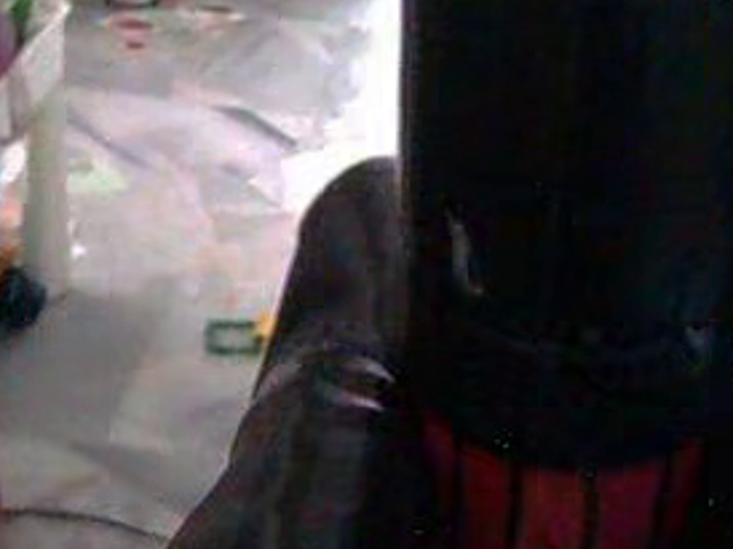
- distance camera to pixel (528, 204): 6 cm
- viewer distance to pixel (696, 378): 7 cm
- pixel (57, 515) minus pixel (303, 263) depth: 105 cm
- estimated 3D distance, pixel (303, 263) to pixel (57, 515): 112 cm
